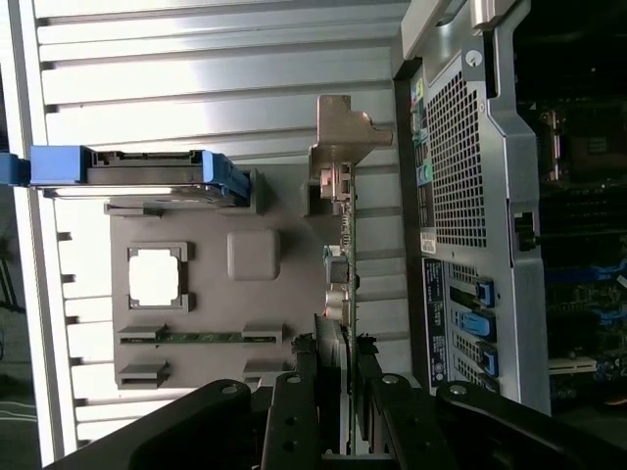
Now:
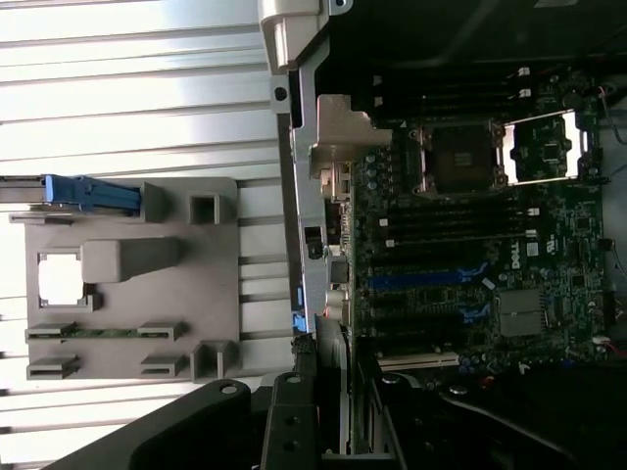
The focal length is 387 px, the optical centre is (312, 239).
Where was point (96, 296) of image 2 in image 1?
[190, 295]
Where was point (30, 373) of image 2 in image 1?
[122, 382]
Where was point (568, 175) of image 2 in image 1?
out of view
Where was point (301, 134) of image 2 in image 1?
[497, 105]
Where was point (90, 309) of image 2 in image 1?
[185, 311]
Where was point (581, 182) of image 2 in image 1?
out of view
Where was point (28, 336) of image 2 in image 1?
[120, 340]
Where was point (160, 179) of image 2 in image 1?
[260, 166]
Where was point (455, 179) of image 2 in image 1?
[589, 167]
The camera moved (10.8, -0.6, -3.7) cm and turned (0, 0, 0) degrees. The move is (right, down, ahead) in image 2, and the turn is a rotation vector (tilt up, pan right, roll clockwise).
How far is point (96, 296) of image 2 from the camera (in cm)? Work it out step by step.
Same point in image 1: (190, 295)
Lens distortion: small
With the camera's turn undone = (190, 295) rotated by (0, 0, 0) degrees = (190, 295)
Shift in x = 190 - 96 = 94 px
Pixels from centre = 190 - 312 = -122 px
Depth = (focal length × move right - pixels from centre × move ahead) / shift = (387 × 10.8 - (-122) × (-3.7)) / 94 = (4179.6 - 451.4) / 94 = 3728.2 / 94 = 39.7 cm
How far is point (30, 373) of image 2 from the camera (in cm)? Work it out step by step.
Same point in image 1: (122, 382)
Lens distortion: small
With the camera's turn undone = (122, 382) rotated by (0, 0, 0) degrees = (122, 382)
Shift in x = 122 - 30 = 92 px
Pixels from centre = 122 - 312 = -190 px
Depth = (focal length × move right - pixels from centre × move ahead) / shift = (387 × 10.8 - (-190) × (-3.7)) / 92 = (4179.6 - 703) / 92 = 3476.6 / 92 = 37.8 cm
